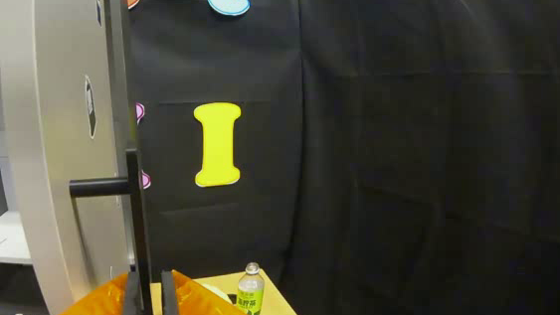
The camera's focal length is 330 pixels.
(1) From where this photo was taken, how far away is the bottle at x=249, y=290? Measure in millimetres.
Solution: around 672mm
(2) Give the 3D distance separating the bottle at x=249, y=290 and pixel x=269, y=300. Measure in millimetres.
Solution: around 157mm
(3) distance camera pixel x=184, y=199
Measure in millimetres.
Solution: around 1009mm
